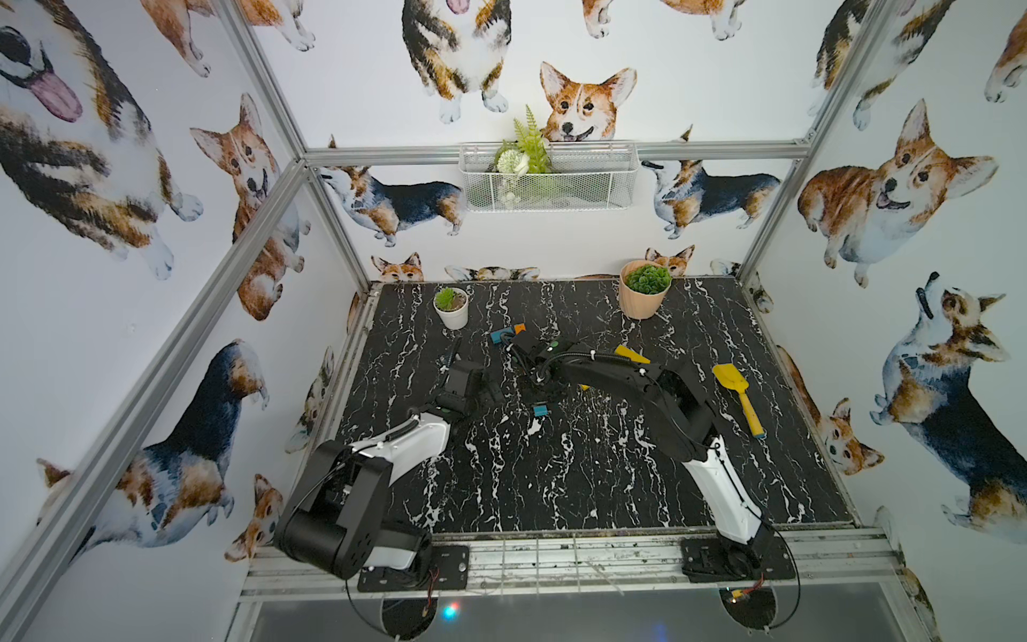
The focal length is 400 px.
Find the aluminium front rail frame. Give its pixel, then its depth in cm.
(830, 562), 76.7 cm
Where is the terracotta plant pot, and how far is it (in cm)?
(644, 285), 107.6 cm
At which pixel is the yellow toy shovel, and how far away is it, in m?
(728, 374), 1.005 m
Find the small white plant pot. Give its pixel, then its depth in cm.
(451, 304), 106.7 cm
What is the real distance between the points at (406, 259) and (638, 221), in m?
0.695
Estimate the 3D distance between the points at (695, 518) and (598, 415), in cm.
28.5
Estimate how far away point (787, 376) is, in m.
1.081
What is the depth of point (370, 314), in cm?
119.6
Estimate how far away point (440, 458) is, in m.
0.895
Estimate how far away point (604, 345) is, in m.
1.088
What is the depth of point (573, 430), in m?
0.933
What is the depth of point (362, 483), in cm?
44.8
